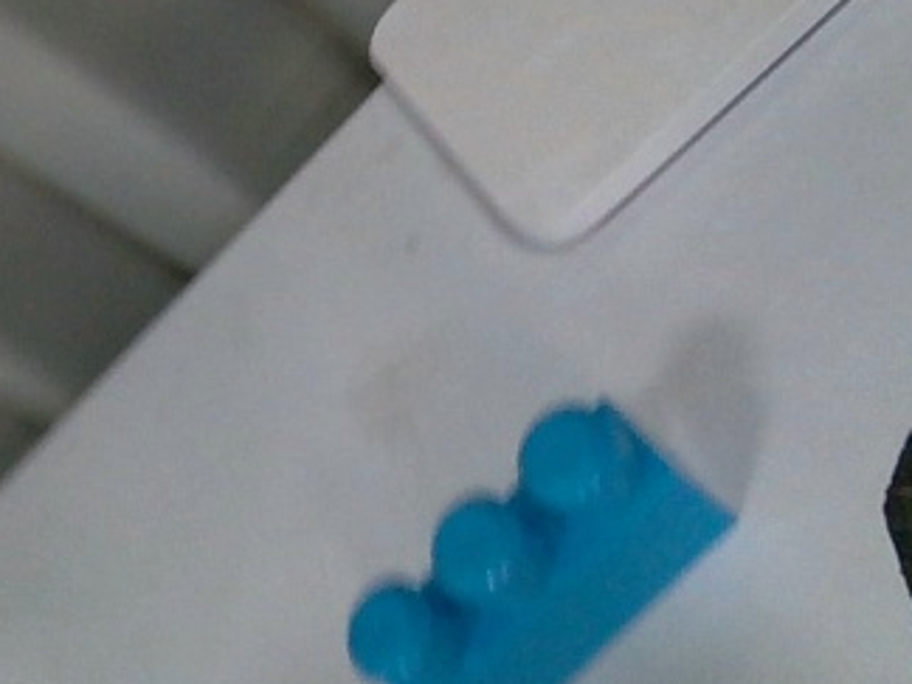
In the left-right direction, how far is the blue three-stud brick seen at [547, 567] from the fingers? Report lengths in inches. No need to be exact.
2 in right
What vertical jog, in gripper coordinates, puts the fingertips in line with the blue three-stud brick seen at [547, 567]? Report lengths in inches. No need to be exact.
6 in down
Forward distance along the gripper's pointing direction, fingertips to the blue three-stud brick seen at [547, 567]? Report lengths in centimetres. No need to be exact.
About 13 cm
